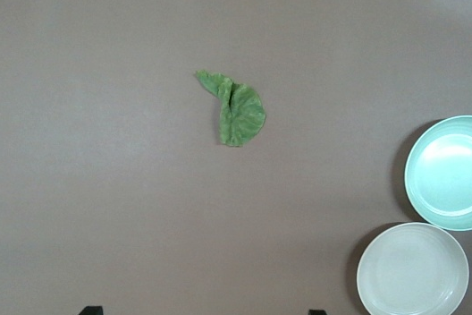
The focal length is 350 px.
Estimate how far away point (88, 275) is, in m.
0.643
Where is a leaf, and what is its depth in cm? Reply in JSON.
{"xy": [241, 115], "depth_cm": 60.6}
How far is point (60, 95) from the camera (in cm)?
61.2
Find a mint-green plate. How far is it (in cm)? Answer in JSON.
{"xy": [459, 164], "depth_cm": 60.4}
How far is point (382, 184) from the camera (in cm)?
61.8
